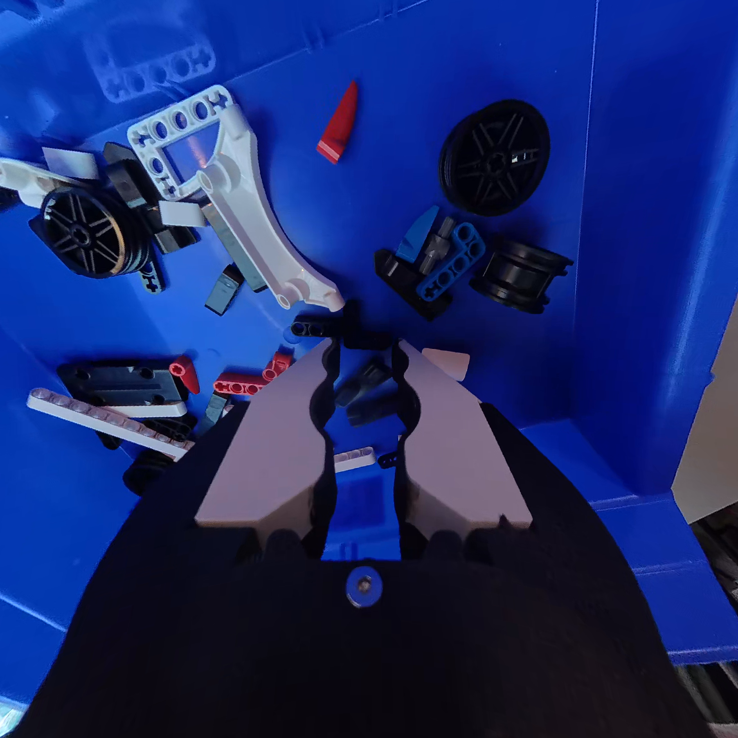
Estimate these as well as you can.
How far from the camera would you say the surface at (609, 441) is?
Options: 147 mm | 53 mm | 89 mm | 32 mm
147 mm
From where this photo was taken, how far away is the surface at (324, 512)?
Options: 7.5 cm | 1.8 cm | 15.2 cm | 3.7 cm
7.5 cm
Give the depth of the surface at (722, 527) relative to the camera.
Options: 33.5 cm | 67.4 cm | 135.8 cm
135.8 cm
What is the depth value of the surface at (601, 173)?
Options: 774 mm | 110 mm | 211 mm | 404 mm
110 mm
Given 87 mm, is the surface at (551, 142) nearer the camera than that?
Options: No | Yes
No
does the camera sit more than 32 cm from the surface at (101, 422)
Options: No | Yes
No
